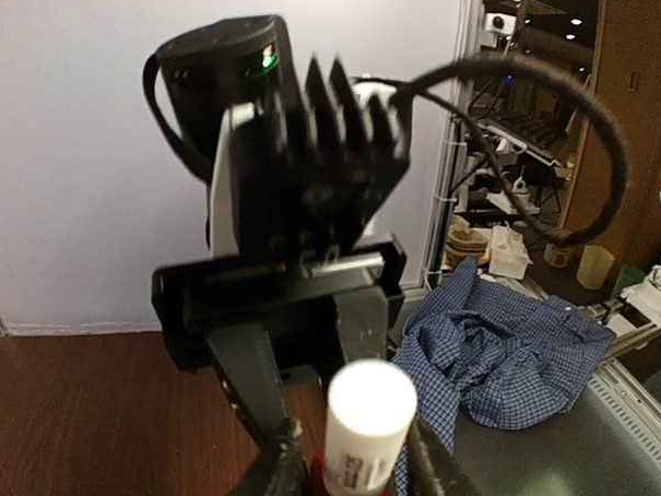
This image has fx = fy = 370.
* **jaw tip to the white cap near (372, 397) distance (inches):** 1.7
